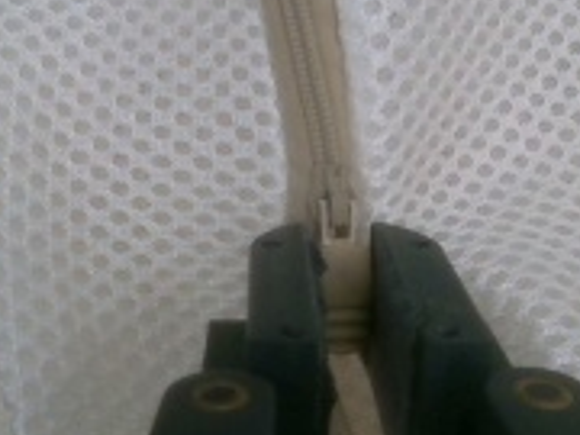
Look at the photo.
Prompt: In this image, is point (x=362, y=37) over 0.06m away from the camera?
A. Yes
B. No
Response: A

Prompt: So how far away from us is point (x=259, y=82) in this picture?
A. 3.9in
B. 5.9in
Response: A

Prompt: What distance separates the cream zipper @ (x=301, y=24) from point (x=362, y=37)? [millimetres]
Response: 9mm

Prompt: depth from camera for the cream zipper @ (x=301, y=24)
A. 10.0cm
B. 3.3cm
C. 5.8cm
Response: A

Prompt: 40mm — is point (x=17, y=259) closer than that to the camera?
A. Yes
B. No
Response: B

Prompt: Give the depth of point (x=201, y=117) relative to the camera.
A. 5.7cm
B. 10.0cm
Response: B

